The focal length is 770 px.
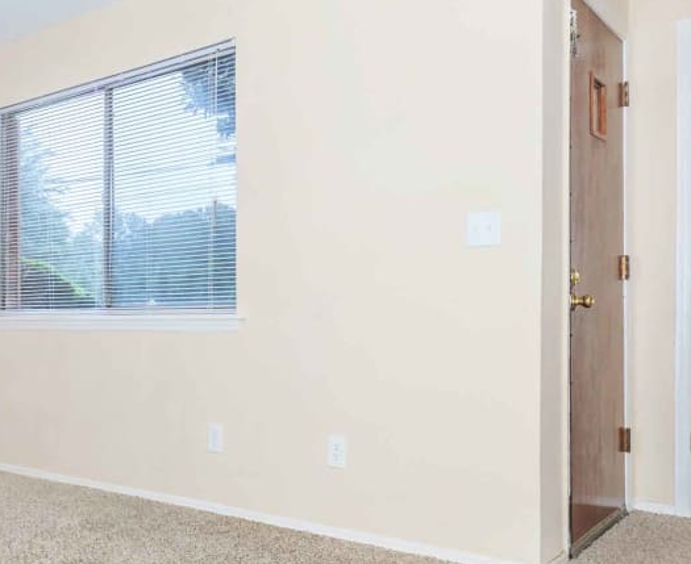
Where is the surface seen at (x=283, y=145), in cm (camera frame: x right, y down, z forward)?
(-25, -53, 308)

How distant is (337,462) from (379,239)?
835mm

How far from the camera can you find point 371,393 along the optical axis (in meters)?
2.80

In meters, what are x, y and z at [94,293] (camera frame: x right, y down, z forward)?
(-1.27, 0.06, 3.78)

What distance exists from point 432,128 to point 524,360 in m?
0.84

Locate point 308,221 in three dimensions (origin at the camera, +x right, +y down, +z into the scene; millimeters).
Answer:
(-150, -227, 2994)

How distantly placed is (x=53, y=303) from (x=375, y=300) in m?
2.01

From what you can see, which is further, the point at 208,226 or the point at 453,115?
the point at 208,226

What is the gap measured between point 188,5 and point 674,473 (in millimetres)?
2838

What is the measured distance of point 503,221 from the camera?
2.56 m

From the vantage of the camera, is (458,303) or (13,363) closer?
(458,303)

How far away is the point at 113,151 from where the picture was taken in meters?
3.72

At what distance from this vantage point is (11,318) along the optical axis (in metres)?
3.99

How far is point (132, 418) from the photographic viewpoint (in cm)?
346

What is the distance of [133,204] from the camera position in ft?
11.9

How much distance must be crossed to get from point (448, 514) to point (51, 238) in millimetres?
2561

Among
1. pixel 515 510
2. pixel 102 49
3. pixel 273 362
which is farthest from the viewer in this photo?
pixel 102 49

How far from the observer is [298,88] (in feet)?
10.0

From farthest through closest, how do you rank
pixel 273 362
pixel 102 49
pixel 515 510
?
pixel 102 49
pixel 273 362
pixel 515 510

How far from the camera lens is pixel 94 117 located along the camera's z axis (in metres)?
3.80

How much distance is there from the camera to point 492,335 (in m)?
2.57

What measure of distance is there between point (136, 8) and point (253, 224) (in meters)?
1.27

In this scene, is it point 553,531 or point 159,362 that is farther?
point 159,362
